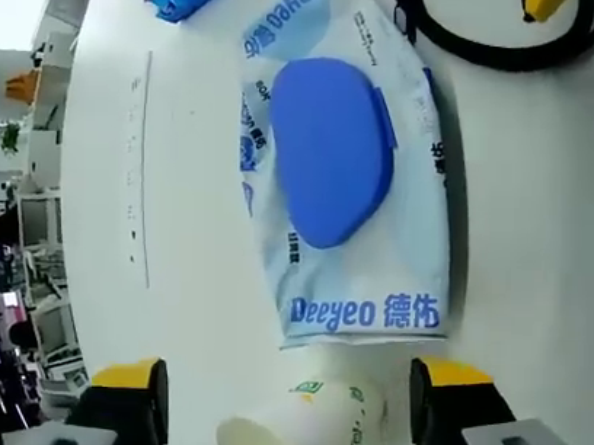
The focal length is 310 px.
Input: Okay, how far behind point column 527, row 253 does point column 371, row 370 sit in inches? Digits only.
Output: 2.2
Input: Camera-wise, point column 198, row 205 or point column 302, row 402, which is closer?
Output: point column 302, row 402
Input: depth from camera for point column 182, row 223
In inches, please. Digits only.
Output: 11.0
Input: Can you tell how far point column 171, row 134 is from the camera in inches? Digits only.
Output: 11.2
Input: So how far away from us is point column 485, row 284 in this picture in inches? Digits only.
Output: 5.2
